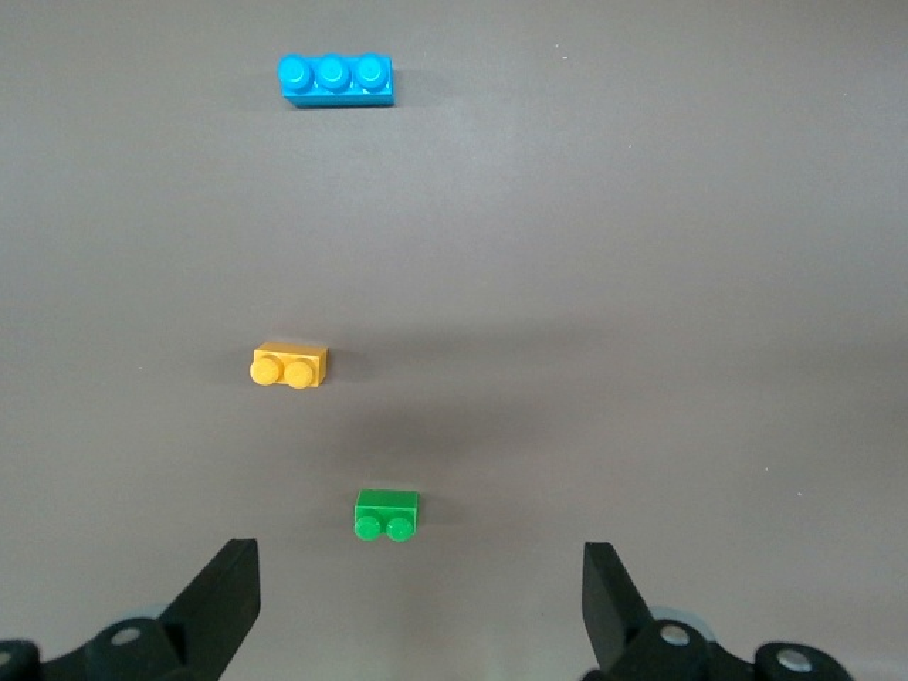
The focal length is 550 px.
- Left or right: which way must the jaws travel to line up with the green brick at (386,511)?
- Left, as far as I can tell.
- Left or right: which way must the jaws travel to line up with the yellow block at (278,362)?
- Left, as far as I can tell.
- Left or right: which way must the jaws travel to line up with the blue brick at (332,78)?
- Left, as far as I can tell.
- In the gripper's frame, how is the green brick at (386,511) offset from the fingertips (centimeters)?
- It's 6.4 cm left, 14.0 cm down and 38.6 cm forward.
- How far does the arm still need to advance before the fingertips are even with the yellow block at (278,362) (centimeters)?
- It's 35.7 cm.
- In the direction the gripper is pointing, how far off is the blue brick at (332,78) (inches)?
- Approximately 12.5 in.
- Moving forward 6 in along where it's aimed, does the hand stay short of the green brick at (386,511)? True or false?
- True
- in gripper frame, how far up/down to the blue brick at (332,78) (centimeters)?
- The gripper's vertical error to the blue brick at (332,78), expressed in its own frame, is 26.0 cm up.
